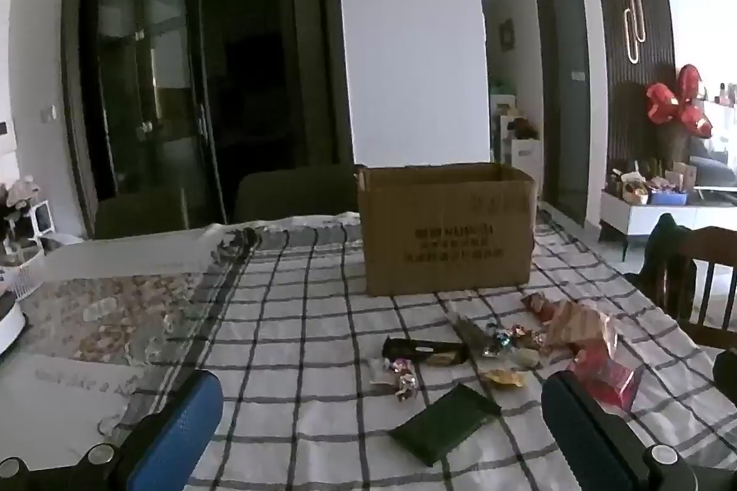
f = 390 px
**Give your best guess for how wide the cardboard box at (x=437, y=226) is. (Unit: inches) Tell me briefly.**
I'd put it at 8.8 inches.

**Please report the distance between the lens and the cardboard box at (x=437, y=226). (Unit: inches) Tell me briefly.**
The camera is 19.0 inches from the cardboard box at (x=437, y=226).

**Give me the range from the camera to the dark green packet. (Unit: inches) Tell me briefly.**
It's about 11.8 inches away.

